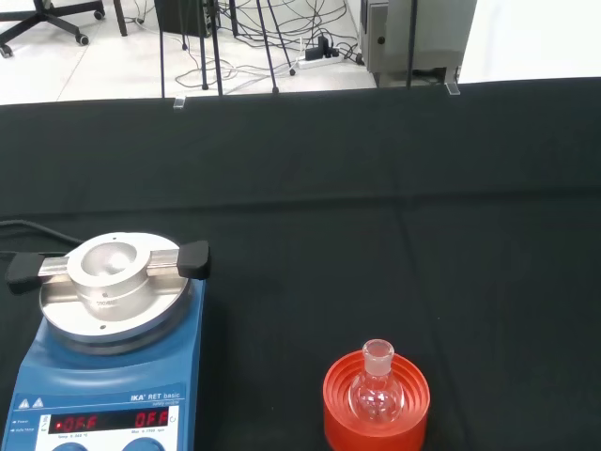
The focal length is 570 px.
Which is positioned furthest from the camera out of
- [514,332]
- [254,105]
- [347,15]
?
[347,15]

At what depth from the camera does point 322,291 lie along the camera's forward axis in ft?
2.209

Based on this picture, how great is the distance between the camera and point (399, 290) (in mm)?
673

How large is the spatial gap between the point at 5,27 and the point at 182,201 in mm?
2881

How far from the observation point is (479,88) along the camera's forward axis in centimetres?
105.1

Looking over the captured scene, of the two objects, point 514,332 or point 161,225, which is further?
point 161,225

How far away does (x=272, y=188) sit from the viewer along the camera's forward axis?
2.725 ft

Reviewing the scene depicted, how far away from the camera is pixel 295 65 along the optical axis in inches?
108.90

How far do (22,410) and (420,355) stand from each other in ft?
1.243

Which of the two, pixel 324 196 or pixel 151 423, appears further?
pixel 324 196

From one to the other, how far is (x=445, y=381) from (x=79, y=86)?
2.498m

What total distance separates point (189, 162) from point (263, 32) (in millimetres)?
2234

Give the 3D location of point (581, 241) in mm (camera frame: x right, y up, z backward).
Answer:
(353, -19, -734)

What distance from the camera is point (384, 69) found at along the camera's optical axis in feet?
7.884

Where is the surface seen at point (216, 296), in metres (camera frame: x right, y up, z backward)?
(-0.102, -0.082, -0.671)

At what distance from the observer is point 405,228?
0.757m

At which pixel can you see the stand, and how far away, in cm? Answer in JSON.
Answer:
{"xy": [377, 437], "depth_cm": 48.0}

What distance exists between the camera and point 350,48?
9.423 feet

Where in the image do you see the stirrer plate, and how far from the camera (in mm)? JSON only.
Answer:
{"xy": [103, 375], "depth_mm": 526}
